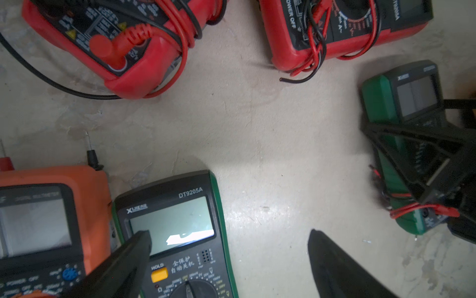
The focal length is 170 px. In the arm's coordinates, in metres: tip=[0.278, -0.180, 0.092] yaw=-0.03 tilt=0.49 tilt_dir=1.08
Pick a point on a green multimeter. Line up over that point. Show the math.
Green multimeter: pixel (174, 207)
Spot straight below the gripper: (217, 205)
Offset right in the picture ~ -0.035 m
Offset up in the picture ~ 0.001 m
Picture right, in the arm's axes = (cos(yaw), sin(yaw)) = (cos(-0.03), sin(-0.03)) = (1.000, -0.030)
Picture up, in the arm's axes = (-sin(yaw), cos(yaw)) = (0.030, 1.000)
Move = offset right * picture right + offset up * picture up = -0.035 * (1.000, -0.030) + 0.001 * (0.030, 1.000) = (-0.035, 0.002) m
Goal = tip + move = (0.278, -0.180) + (-0.035, 0.002) = (0.243, -0.178) m
Distance to move = sqrt((-0.035)**2 + 0.002**2) = 0.035 m
Already lined up (within 0.02 m)? 0.035 >= 0.02, so no
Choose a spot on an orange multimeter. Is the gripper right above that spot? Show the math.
Orange multimeter: pixel (55, 202)
Spot straight below the gripper: (217, 205)
Offset right in the picture ~ -0.105 m
Offset up in the picture ~ 0.016 m
Picture right, in the arm's axes = (cos(yaw), sin(yaw)) = (cos(-0.03), sin(-0.03)) = (1.000, -0.030)
Picture up, in the arm's axes = (-sin(yaw), cos(yaw)) = (0.030, 1.000)
Move = offset right * picture right + offset up * picture up = -0.105 * (1.000, -0.030) + 0.016 * (0.030, 1.000) = (-0.105, 0.019) m
Goal = tip + move = (0.278, -0.180) + (-0.105, 0.019) = (0.173, -0.161) m
Distance to move = sqrt((-0.105)**2 + 0.019**2) = 0.107 m
Lined up (within 0.02 m)? 0.107 >= 0.02, so no
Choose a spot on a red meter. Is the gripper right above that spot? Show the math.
Red meter: pixel (404, 17)
Spot straight below the gripper: (217, 205)
Offset right in the picture ~ 0.179 m
Offset up in the picture ~ 0.162 m
Picture right, in the arm's axes = (cos(yaw), sin(yaw)) = (cos(-0.03), sin(-0.03)) = (1.000, -0.030)
Picture up, in the arm's axes = (-sin(yaw), cos(yaw)) = (0.030, 1.000)
Move = offset right * picture right + offset up * picture up = 0.179 * (1.000, -0.030) + 0.162 * (0.030, 1.000) = (0.184, 0.157) m
Goal = tip + move = (0.278, -0.180) + (0.184, 0.157) = (0.462, -0.023) m
Distance to move = sqrt(0.184**2 + 0.157**2) = 0.242 m
Lined up (within 0.02 m)? 0.242 >= 0.02, so no
